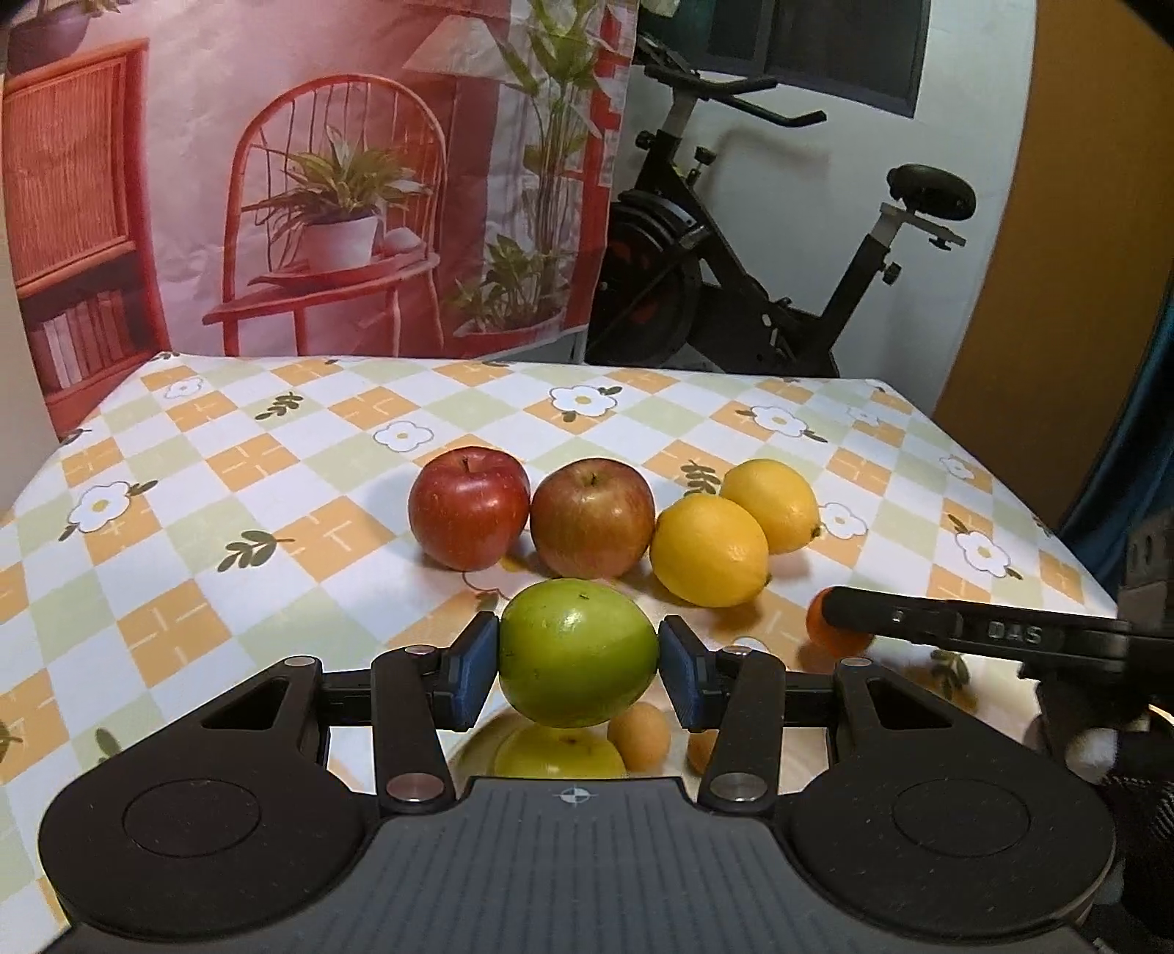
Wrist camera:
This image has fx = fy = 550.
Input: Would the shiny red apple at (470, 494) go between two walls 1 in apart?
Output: No.
